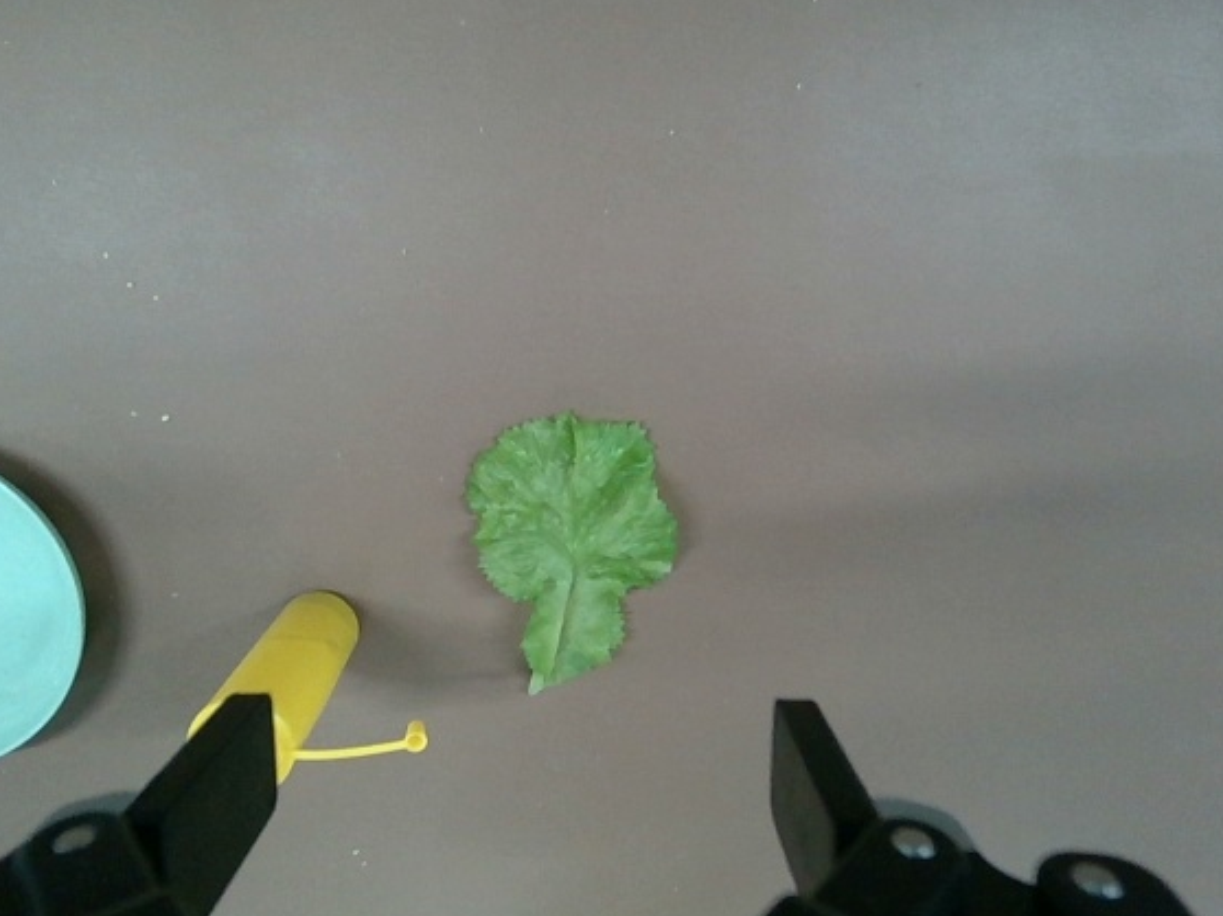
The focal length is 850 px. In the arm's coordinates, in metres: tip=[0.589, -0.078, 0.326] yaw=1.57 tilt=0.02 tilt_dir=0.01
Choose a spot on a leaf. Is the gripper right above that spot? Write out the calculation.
Leaf: at (575, 527)
Spot straight below the gripper: (564, 435)
Offset right in the image ≈ 0.006 m
Offset up in the image ≈ -0.053 m
Image right, in the arm's axes = (cos(yaw), sin(yaw)) = (cos(1.57), sin(1.57)) = (0.001, 1.000)
Image up, in the arm's axes = (-sin(yaw), cos(yaw)) = (-1.000, 0.001)
Move = offset right × image right + offset up × image up = 0.006 × (0.001, 1.000) + (-0.053) × (-1.000, 0.001) = (0.053, 0.006) m
New position = tip + move = (0.589, -0.078) + (0.053, 0.006) = (0.642, -0.072) m
Distance to move = √(0.053² + 0.006²) = 0.053 m
Lined up (within 0.02 m)? 0.053 ≥ 0.02, so no
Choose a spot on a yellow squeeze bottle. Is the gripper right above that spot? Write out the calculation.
Yellow squeeze bottle: at (299, 658)
Spot straight below the gripper: (564, 435)
Offset right in the image ≈ -0.134 m
Offset up in the image ≈ -0.101 m
Image right, in the arm's axes = (cos(yaw), sin(yaw)) = (cos(1.57), sin(1.57)) = (0.001, 1.000)
Image up, in the arm's axes = (-sin(yaw), cos(yaw)) = (-1.000, 0.001)
Move = offset right × image right + offset up × image up = -0.134 × (0.001, 1.000) + (-0.101) × (-1.000, 0.001) = (0.101, -0.134) m
New position = tip + move = (0.589, -0.078) + (0.101, -0.134) = (0.690, -0.212) m
Distance to move = √(0.101² + (-0.134)²) = 0.168 m
Lined up (within 0.02 m)? 0.168 ≥ 0.02, so no
